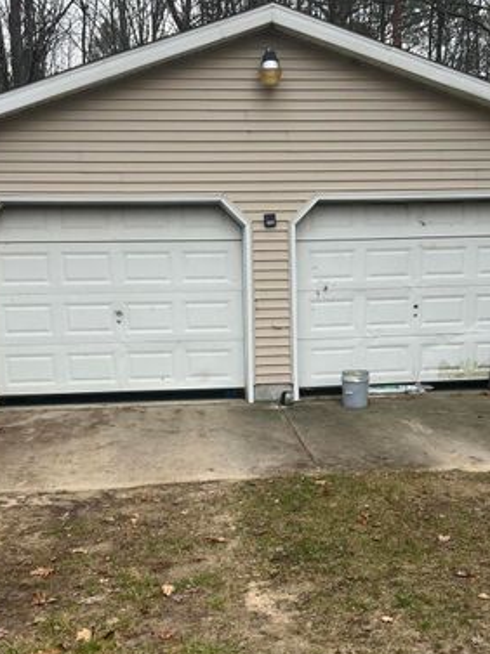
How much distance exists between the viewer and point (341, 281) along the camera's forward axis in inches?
369

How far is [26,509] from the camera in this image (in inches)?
220

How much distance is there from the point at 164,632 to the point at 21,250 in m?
6.18

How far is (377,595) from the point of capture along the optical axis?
13.2ft

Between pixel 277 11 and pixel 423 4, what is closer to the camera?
pixel 277 11

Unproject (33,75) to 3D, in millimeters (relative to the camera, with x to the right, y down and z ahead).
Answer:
(-4688, -5561, 18741)

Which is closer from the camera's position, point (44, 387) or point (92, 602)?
point (92, 602)

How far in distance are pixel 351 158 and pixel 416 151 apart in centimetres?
74

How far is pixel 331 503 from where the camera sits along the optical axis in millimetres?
5512

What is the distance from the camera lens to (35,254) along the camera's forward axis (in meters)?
9.05

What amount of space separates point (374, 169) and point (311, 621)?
648cm

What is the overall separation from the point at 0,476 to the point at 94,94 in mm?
4425

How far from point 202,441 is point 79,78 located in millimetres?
4011

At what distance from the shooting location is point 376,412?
336 inches

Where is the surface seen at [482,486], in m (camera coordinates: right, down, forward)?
(1.75, 1.18, 5.90)

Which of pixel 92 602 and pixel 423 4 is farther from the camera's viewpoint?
pixel 423 4

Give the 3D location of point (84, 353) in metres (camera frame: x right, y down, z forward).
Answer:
(-1.80, 0.30, 9.17)

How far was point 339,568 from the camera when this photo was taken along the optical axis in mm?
4392

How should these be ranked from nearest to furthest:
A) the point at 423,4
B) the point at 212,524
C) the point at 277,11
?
the point at 212,524
the point at 277,11
the point at 423,4

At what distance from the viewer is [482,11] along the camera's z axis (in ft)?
64.0

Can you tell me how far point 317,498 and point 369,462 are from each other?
3.56 feet

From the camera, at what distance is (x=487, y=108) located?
30.7ft

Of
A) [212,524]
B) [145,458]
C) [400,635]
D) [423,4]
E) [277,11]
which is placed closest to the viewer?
[400,635]
